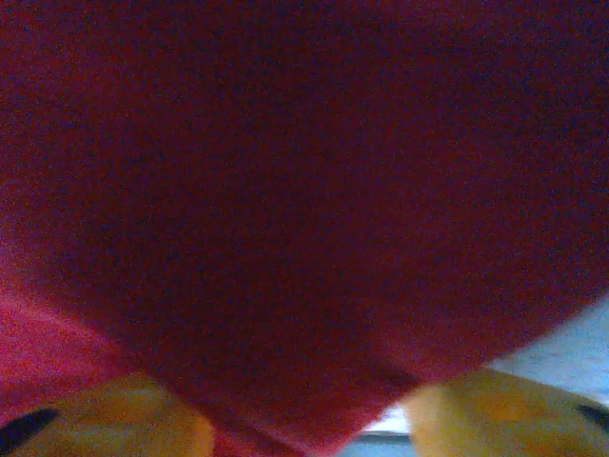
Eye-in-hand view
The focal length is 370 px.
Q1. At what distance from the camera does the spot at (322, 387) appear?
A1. The spot at (322, 387) sits about 88 millimetres away.

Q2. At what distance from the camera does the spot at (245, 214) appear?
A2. The spot at (245, 214) sits about 69 millimetres away.

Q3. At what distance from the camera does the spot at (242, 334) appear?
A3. The spot at (242, 334) sits about 82 millimetres away.

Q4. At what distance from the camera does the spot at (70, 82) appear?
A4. The spot at (70, 82) sits about 59 millimetres away.

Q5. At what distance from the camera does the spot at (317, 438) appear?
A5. The spot at (317, 438) sits about 95 millimetres away.

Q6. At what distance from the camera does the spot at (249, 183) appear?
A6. The spot at (249, 183) sits about 66 millimetres away.

